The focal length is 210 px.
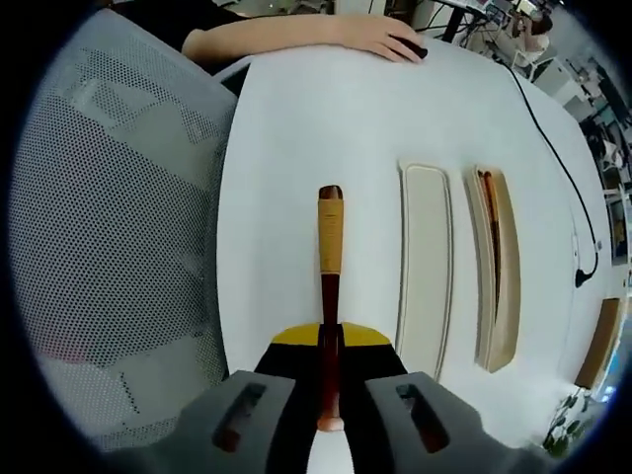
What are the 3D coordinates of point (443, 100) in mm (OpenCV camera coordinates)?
(166, -184, 219)

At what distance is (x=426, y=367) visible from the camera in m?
0.162

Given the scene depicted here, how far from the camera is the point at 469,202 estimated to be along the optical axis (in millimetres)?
190

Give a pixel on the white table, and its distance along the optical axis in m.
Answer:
(296, 128), 0.211 m

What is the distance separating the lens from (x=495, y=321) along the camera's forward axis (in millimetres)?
151

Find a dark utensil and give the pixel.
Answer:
[496,241]

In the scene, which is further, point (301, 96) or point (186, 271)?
point (301, 96)

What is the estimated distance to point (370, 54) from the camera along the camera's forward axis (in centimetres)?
23.8

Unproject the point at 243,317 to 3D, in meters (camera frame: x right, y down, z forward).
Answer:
(-0.079, 0.083, 0.176)

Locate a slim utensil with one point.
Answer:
(330,247)

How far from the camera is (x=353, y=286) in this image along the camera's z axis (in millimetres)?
180

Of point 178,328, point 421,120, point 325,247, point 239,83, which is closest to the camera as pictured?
point 325,247

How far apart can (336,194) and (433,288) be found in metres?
0.132

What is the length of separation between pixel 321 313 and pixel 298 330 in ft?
0.283

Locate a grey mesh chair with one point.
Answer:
[109, 227]

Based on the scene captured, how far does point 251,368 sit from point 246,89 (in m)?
0.345

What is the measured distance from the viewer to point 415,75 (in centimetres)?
22.9

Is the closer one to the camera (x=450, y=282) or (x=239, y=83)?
(x=450, y=282)

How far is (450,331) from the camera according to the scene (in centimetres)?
16.8

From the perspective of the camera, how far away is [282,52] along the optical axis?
0.802ft

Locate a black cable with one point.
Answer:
(553,148)

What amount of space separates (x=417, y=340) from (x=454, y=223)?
4.84 inches
